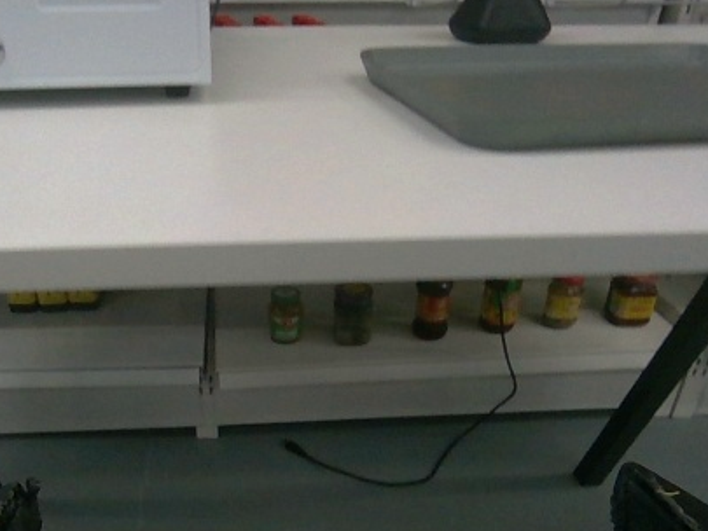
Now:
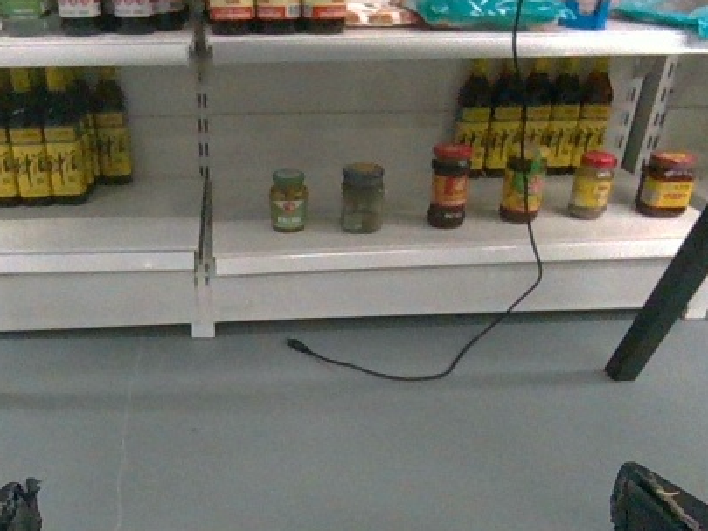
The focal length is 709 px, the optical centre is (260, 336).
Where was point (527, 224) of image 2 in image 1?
[502, 337]
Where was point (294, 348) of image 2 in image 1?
[291, 451]
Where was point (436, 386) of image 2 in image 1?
[419, 492]
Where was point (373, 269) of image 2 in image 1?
[362, 380]
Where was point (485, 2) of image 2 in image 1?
hidden
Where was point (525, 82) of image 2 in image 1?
hidden
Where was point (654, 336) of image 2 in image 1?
[615, 453]
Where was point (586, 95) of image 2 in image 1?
hidden
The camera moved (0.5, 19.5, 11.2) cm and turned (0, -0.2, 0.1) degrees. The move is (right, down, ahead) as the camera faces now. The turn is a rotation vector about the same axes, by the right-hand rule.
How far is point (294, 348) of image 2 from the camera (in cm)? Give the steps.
In image 1: (291, 451)
Lens distortion: small
Corrected for the turn = (291, 451) rotated by (0, 0.2, -0.1) degrees = (294, 451)
Disparity in y = 451 − 348 = 103 px
Pixels from centre = 451 − 336 = 115 px
Depth = (focal length × move down − pixels from centre × move ahead) / disparity = (709 × 19.5 − 115 × 11.2) / 103 = (13825.5 − 1288) / 103 = 12537.5 / 103 = 121.7 cm
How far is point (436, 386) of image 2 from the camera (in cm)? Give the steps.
In image 1: (419, 492)
Lens distortion: small
Corrected for the turn = (419, 492) rotated by (0, 0.2, -0.1) degrees = (422, 492)
Disparity in y = 492 − 386 = 106 px
Pixels from centre = 492 − 336 = 156 px
Depth = (focal length × move down − pixels from centre × move ahead) / disparity = (709 × 19.5 − 156 × 11.2) / 106 = (13825.5 − 1747.2) / 106 = 12078.3 / 106 = 113.9 cm
